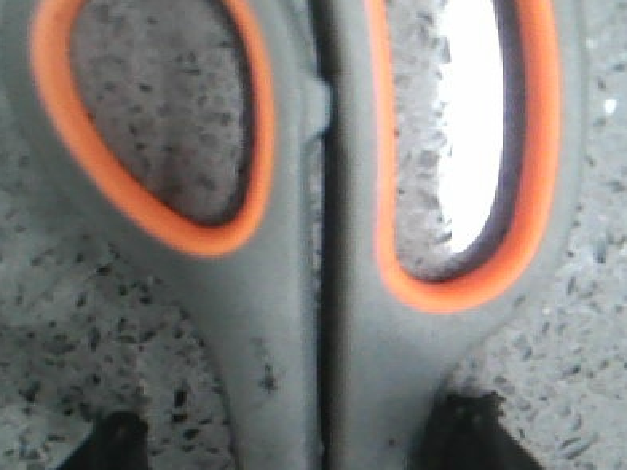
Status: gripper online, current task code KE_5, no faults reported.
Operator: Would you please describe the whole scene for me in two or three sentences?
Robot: A close-up view shows the grey handles of a pair of scissors, with orange lining around the finger holes. They are against a speckled grey surface, with a bright white patch visible through the right-hand hole. Dark, blurry shapes, probably the gripper's fingertips, appear at the bottom edge.
Operator: From where this photo was taken, how far away is the scissors at (281, 279)? A rough figure will do. Write numbers in words.
Robot: four inches
Operator: Depth of the spot at pixel (626, 97) from the viewer? A rough figure will do. Write numbers in words.
Robot: five inches
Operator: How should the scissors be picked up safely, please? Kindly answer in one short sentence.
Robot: Grip them firmly by the closed handles and keep the blades pointed away from people.
Operator: please estimate depth for the spot at pixel (262, 373)
A rough figure will do. Write numbers in words.
Robot: four inches
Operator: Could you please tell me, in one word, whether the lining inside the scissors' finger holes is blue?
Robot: Orange.
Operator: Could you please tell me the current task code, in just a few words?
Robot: It is KE_5.
